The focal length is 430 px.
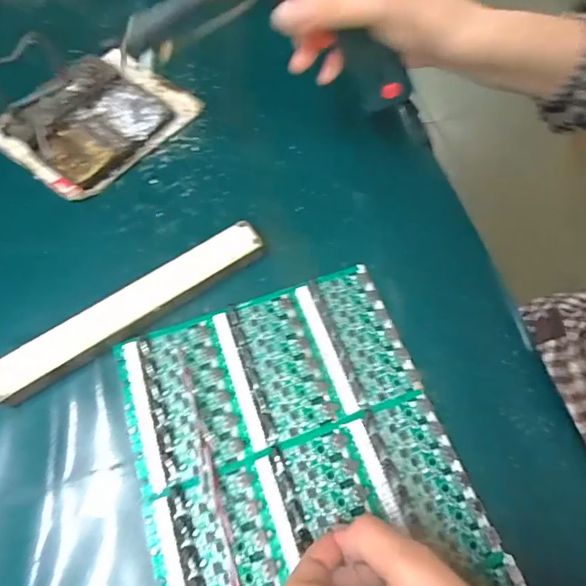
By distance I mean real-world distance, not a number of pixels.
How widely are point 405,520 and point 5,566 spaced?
0.232 meters

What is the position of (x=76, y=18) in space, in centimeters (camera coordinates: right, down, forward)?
(-22.6, -28.7, 44.1)

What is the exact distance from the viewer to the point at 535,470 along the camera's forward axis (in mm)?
270

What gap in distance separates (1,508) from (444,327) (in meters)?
0.309

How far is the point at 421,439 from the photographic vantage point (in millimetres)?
279

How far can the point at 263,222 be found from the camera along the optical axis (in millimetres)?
349

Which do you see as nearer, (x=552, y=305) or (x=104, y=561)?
(x=104, y=561)

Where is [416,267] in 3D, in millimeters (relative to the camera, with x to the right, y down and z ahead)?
(97, -20, 334)

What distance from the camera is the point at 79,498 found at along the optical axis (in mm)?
262

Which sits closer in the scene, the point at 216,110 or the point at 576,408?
the point at 576,408

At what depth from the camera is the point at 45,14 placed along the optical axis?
44.2 cm

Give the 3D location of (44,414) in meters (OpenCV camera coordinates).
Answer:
(-0.162, 0.079, 0.286)

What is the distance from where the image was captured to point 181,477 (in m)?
0.264

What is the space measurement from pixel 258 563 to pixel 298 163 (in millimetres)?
298

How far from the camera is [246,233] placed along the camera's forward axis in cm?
32.5

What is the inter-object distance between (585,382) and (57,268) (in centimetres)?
40.3

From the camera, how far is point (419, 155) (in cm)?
38.9

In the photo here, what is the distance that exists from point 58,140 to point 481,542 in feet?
1.405

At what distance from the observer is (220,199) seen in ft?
1.175

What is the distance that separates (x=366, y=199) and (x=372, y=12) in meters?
0.144

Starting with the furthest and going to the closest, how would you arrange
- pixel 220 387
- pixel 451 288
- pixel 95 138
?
pixel 95 138, pixel 451 288, pixel 220 387

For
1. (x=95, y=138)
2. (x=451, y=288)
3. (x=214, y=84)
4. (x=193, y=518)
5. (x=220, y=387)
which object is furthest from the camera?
(x=214, y=84)

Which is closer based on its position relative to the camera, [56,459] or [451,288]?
[56,459]
